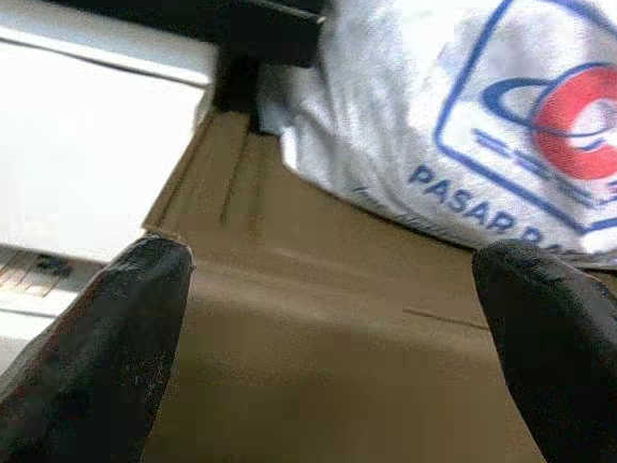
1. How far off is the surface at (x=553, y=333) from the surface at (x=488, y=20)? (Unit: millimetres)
212 millimeters
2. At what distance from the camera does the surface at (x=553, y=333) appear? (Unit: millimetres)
75 millimeters
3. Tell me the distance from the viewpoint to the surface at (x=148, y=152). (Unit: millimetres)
279 millimeters
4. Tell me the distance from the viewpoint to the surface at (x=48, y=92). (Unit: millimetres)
250 millimeters
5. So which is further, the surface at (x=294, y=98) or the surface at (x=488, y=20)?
the surface at (x=294, y=98)
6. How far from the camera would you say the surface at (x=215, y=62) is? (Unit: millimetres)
268 millimeters
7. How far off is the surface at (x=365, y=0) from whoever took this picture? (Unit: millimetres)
259 millimeters
